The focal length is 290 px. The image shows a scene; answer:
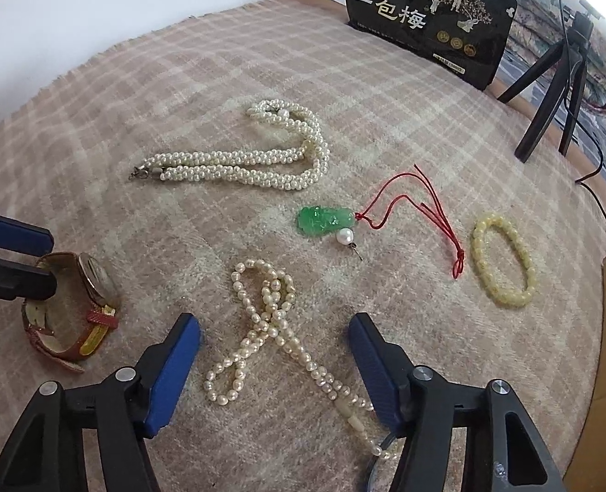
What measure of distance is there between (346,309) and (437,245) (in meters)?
0.065

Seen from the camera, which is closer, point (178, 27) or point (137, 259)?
point (137, 259)

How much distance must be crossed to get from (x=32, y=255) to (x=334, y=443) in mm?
185

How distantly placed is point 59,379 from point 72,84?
331 mm

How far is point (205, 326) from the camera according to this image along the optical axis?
11.4 cm

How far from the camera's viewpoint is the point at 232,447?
0.089 meters

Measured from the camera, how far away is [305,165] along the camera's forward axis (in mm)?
166

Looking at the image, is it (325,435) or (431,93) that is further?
(431,93)

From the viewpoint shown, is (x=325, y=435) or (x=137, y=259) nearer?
(x=325, y=435)

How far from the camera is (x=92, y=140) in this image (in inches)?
6.55

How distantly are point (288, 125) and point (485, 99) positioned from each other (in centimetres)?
26.9

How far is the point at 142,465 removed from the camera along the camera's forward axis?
3.9 cm

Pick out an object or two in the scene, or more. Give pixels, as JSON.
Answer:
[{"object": "thin pearl strand", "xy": [271, 330]}]

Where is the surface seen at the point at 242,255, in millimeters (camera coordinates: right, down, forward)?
(-28, 5, 132)

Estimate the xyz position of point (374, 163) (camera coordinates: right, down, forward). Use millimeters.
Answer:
(46, -52, 172)

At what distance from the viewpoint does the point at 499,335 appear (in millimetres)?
121

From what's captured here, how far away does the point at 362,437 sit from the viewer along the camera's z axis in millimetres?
96

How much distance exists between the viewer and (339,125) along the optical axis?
18.8 cm
